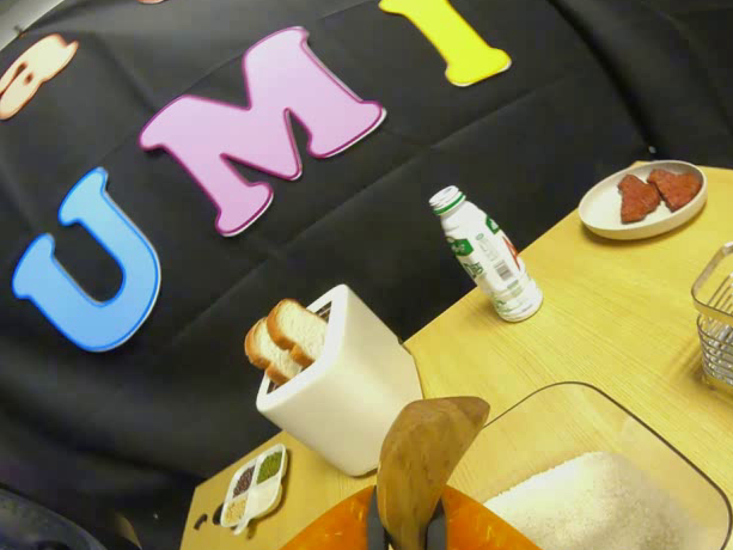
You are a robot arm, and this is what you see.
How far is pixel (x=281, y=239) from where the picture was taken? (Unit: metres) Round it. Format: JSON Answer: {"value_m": 0.66}
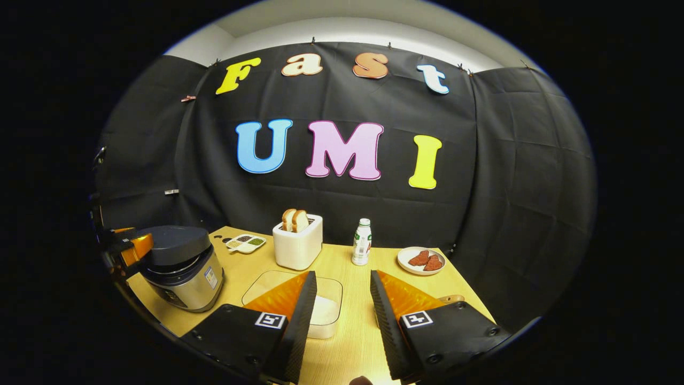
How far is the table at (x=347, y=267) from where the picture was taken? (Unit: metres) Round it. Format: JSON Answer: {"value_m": 0.59}
